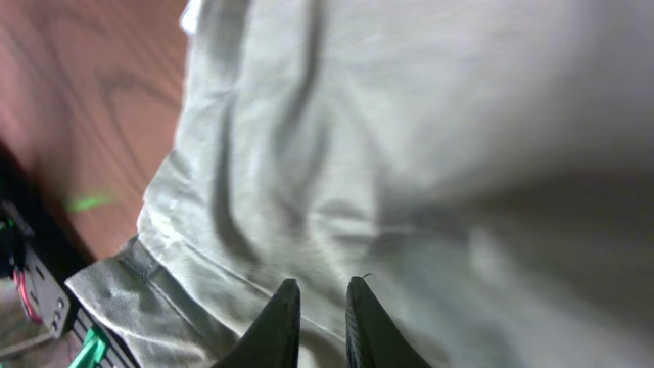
Wrist camera view: which way, up or down, to aim the gripper at the cloth at [414, 147]? Return JSON.
=> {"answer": "up"}
Side of the cloth at [414, 147] with respect to the end effector: left or right? Return JSON.
=> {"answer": "right"}
how far ahead of the gripper tips is the cloth at [414, 147] along its axis
Give it in millimetres. Return JSON.
=> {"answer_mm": 63}
